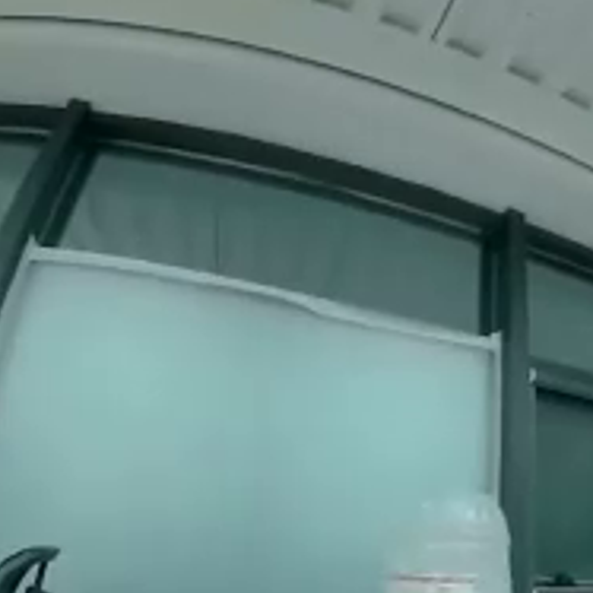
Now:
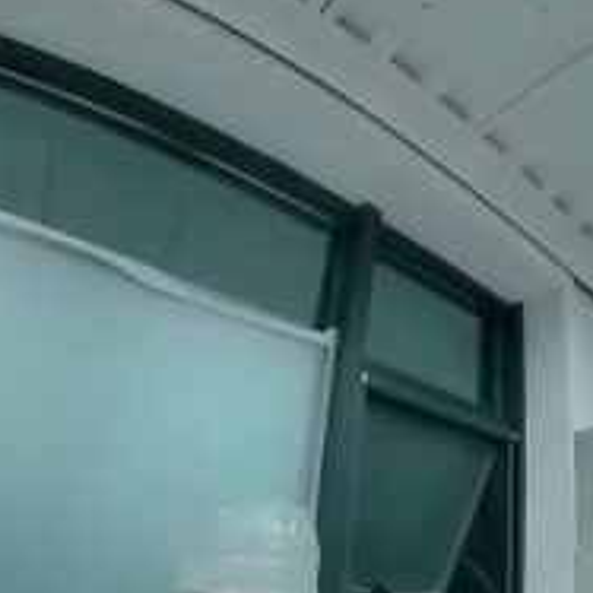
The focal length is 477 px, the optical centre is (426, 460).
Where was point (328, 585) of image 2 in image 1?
[518, 568]
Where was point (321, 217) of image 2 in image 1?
[470, 229]
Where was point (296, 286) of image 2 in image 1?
[456, 297]
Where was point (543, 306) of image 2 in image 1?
out of view
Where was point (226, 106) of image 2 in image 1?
[367, 144]
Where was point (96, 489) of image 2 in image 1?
[304, 497]
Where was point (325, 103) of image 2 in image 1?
[456, 124]
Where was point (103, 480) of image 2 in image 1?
[309, 488]
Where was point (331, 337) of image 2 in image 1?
[496, 340]
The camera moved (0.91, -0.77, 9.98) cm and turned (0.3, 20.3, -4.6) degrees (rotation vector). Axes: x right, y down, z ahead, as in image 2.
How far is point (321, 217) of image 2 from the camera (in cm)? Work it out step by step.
Match in image 1: (470, 229)
Lens distortion: too large to triangulate
Depth by eye: about 172.3 cm
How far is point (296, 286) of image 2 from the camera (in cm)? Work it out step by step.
Match in image 1: (456, 297)
Lens distortion: too large to triangulate
Depth by eye: about 169.0 cm
